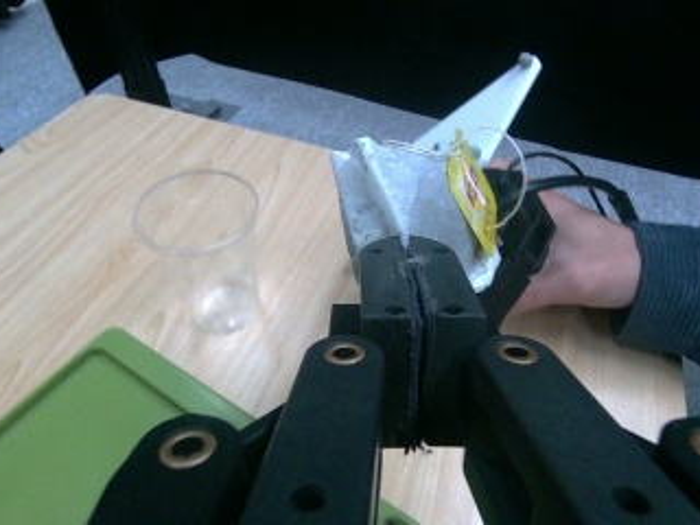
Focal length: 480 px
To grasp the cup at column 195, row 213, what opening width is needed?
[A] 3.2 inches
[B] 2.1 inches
B
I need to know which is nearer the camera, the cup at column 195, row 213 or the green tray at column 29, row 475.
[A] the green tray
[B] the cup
A
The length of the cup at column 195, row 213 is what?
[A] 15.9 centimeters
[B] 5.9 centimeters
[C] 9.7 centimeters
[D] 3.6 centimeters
C
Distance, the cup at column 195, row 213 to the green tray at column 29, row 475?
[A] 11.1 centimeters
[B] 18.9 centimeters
B
